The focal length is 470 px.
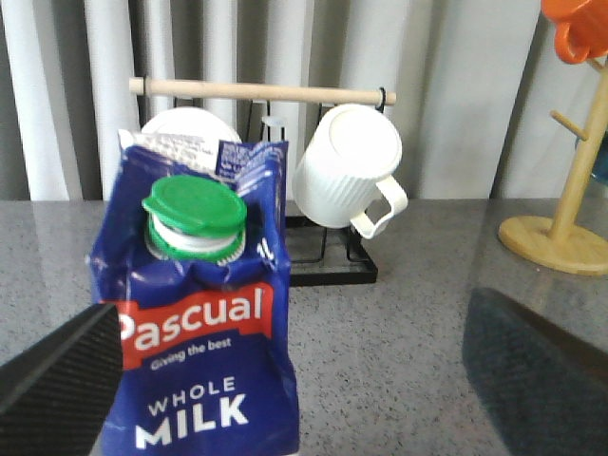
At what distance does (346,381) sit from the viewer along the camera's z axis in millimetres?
346

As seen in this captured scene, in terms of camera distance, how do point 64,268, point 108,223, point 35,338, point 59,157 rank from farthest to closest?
point 59,157 → point 64,268 → point 35,338 → point 108,223

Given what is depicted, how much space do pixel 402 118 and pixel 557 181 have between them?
0.265 meters

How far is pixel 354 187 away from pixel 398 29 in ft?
0.823

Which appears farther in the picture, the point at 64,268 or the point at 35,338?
the point at 64,268

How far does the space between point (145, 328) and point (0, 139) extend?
21.68 inches

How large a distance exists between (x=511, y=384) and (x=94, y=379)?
0.088 meters

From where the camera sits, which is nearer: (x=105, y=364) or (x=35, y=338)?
(x=105, y=364)

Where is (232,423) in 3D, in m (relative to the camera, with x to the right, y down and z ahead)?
(-0.024, 0.071, 0.157)

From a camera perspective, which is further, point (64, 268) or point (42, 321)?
point (64, 268)

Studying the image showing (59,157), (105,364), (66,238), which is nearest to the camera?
(105,364)

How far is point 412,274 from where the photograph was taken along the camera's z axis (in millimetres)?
493

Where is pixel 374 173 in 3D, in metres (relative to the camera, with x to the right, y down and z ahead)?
(0.058, -0.029, 0.384)

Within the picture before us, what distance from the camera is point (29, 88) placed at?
52.8 centimetres

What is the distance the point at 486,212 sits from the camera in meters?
0.655

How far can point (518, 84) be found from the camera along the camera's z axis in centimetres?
62.0

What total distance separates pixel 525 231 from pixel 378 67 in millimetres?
272

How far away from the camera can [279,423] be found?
163mm

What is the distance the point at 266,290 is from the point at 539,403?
82 millimetres

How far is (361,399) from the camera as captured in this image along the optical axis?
0.331 m

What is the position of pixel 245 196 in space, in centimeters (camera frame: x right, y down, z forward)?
(-2.1, -0.5, 16.7)

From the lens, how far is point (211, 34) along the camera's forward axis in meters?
0.537

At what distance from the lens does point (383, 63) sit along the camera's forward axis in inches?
22.13
